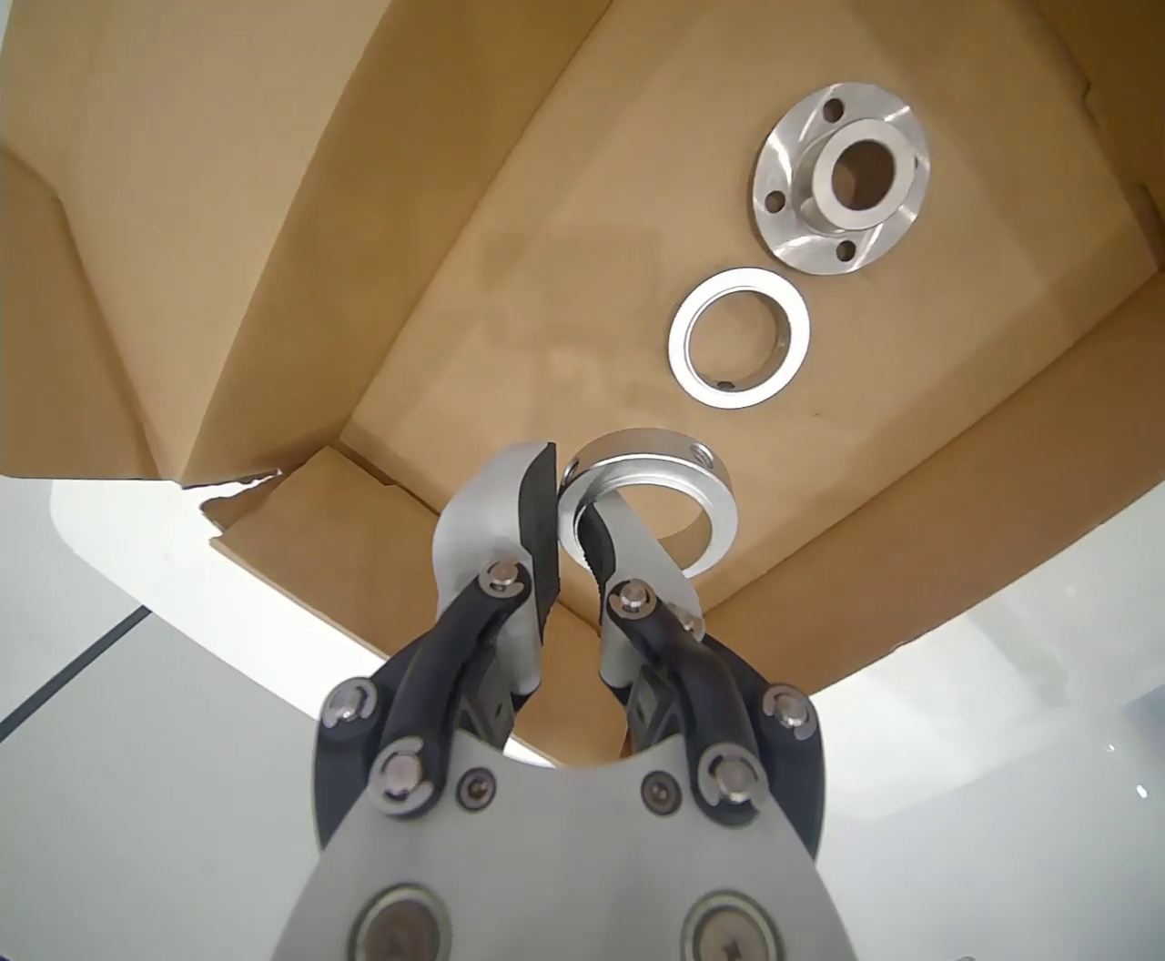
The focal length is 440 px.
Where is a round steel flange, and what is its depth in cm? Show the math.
Pixel: (819, 198)
Endpoints: (770, 249), (910, 109)
Apparent size = √((910 − 770)² + (249 − 109)²) = 198 px
Physical size ≈ 5.7 cm
Depth = focal length × physical size / apparent size = 440 × 5.7 / 198 = 12.7 cm
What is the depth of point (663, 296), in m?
0.16
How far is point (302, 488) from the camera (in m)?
0.19
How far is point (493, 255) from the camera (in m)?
0.17
